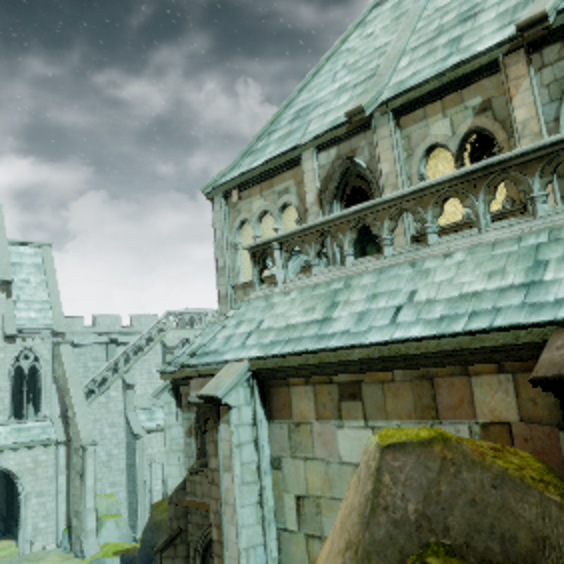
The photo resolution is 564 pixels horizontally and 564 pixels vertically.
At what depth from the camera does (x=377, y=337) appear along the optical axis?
1014 cm

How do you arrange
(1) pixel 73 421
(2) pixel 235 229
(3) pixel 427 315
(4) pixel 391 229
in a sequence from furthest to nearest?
(1) pixel 73 421, (2) pixel 235 229, (4) pixel 391 229, (3) pixel 427 315

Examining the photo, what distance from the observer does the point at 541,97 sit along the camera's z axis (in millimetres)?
11720

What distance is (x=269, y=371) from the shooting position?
12.3 metres

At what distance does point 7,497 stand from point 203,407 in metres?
35.8

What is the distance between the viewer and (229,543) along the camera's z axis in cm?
1234

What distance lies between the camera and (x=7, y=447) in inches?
1472

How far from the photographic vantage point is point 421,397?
390 inches

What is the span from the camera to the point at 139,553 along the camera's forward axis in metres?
32.1

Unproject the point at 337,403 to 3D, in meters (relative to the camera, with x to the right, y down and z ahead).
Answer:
(0.91, 2.00, 11.27)

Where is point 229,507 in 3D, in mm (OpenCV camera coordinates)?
(-1013, 4088, 12359)

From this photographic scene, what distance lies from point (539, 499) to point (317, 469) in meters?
5.34

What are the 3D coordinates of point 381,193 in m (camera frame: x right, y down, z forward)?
(2.24, -2.09, 14.63)

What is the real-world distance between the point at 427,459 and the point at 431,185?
204 inches

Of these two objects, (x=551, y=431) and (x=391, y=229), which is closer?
(x=551, y=431)

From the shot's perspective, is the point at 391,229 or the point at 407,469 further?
the point at 391,229

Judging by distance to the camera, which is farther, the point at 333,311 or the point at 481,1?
the point at 481,1

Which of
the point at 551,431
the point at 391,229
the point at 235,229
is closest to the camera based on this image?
the point at 551,431

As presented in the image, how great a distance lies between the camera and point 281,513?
40.6ft

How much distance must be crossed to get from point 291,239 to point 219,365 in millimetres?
3027

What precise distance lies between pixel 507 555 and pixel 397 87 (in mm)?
10646

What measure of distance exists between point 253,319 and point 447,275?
4968 millimetres

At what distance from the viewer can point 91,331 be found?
4546 cm
